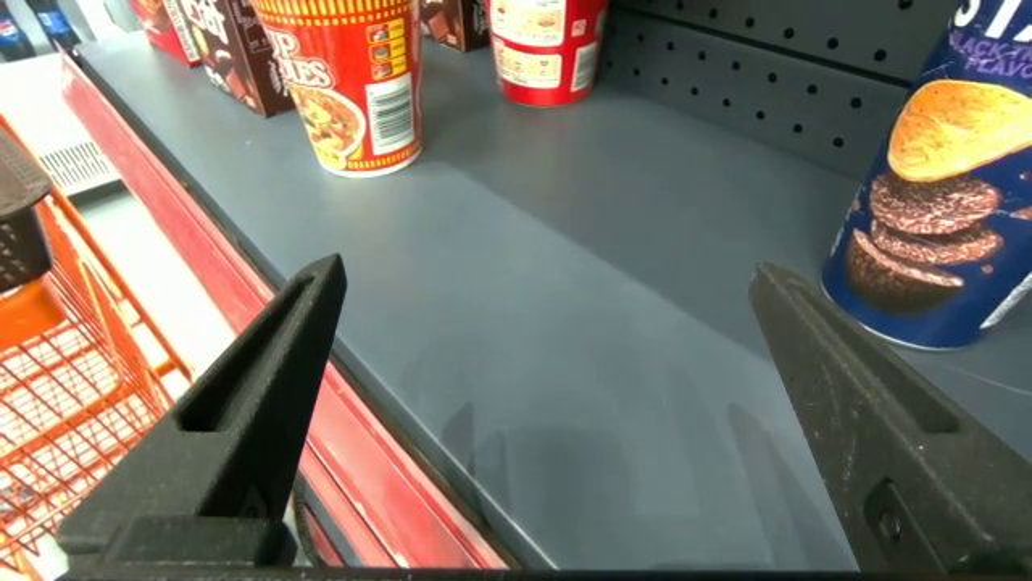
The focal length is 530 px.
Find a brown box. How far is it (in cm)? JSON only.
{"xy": [228, 31], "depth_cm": 31.8}
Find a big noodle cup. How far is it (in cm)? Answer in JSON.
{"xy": [545, 31], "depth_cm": 35.8}
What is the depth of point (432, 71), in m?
0.413
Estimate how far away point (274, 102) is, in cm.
34.8
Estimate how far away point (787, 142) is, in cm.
33.9
